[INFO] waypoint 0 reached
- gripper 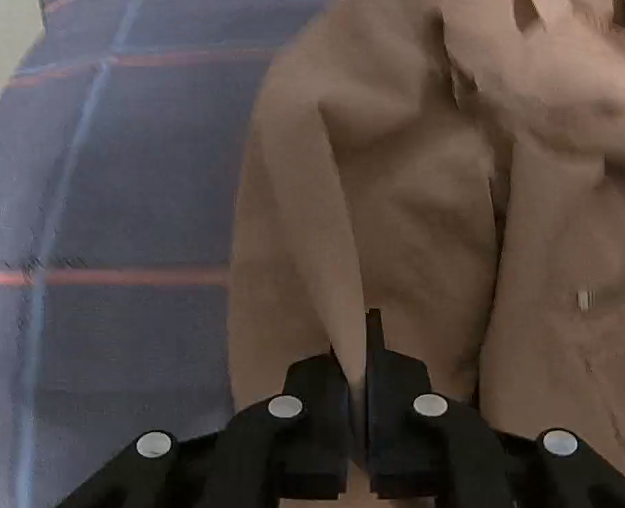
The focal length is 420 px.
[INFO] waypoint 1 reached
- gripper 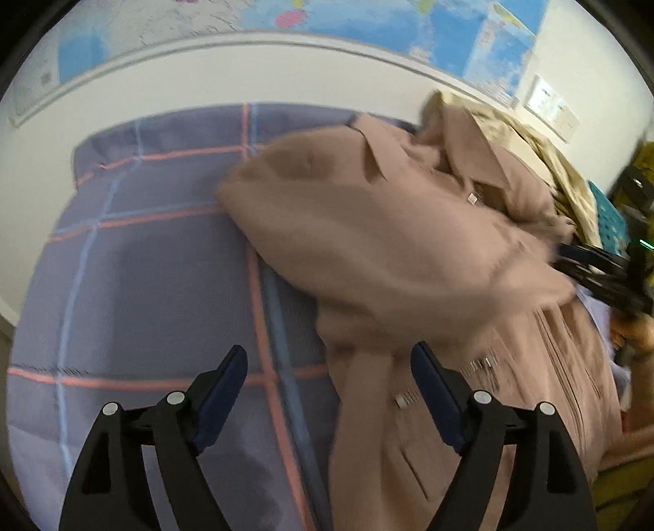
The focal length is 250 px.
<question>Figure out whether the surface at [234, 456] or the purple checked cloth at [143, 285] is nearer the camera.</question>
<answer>The surface at [234, 456].</answer>
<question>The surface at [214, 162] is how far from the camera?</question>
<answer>0.24m.</answer>
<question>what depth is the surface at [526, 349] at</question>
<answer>0.17m.</answer>
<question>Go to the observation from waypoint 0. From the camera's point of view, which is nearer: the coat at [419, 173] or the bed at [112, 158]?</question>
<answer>The coat.</answer>
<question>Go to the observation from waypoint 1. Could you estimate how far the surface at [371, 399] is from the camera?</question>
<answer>0.12m.</answer>
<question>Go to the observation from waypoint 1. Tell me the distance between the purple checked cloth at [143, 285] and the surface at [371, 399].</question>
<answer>0.17m.</answer>
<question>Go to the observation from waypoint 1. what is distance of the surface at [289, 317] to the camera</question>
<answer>0.16m.</answer>
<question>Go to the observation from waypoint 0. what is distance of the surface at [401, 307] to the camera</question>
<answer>0.14m.</answer>
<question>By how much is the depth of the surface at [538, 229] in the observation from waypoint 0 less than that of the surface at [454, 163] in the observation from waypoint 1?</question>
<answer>0.14m.</answer>
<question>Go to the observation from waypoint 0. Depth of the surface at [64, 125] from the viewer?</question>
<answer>0.20m.</answer>
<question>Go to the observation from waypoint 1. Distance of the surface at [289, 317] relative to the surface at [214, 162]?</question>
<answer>0.20m.</answer>
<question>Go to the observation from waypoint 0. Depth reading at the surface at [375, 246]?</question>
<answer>0.14m.</answer>
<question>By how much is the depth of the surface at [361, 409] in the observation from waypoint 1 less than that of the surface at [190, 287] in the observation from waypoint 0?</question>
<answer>0.04m.</answer>
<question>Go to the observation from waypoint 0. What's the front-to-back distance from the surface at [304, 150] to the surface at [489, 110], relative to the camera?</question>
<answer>0.04m.</answer>
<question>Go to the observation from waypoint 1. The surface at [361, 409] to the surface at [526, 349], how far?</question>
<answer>0.17m.</answer>
